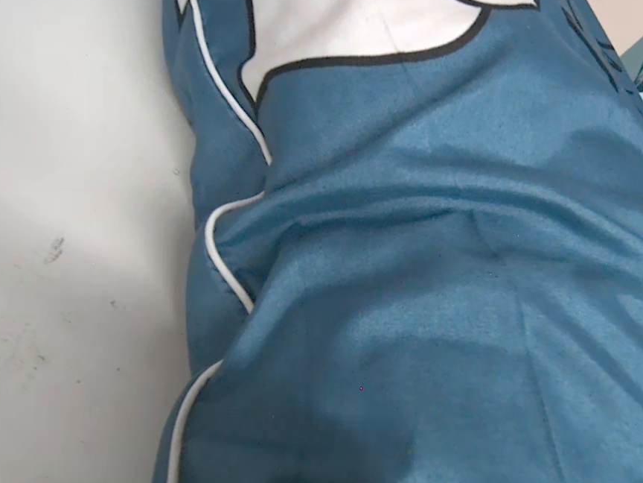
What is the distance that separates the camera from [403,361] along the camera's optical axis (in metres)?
0.11

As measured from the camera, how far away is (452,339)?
11.6cm

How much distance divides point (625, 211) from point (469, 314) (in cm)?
7.4

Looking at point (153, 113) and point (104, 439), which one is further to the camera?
point (153, 113)

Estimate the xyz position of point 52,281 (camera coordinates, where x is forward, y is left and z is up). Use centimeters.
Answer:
(20.7, 10.5, -1.5)

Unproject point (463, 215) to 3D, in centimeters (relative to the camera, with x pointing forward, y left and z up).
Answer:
(14.0, -4.1, 0.7)

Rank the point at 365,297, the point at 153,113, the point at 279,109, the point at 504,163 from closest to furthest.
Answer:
the point at 365,297 < the point at 504,163 < the point at 279,109 < the point at 153,113

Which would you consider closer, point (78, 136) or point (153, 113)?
point (78, 136)

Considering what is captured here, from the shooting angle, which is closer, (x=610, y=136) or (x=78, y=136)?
(x=610, y=136)

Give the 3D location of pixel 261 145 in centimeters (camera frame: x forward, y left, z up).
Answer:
(17.9, 2.0, 3.1)

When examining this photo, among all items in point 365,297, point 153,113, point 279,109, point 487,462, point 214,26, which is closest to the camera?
point 487,462

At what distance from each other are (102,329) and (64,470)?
0.05m

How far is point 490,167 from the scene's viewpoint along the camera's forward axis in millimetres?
145

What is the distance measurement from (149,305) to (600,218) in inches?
7.07

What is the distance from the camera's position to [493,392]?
110mm

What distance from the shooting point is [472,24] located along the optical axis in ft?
0.56

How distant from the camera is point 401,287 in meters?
0.12

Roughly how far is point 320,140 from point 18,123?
5.98 inches

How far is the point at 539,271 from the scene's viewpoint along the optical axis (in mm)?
132

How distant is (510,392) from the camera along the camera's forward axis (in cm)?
11.1

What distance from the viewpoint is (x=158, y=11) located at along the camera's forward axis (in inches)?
12.47

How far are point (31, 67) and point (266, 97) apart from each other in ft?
0.46

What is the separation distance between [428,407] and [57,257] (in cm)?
17.1
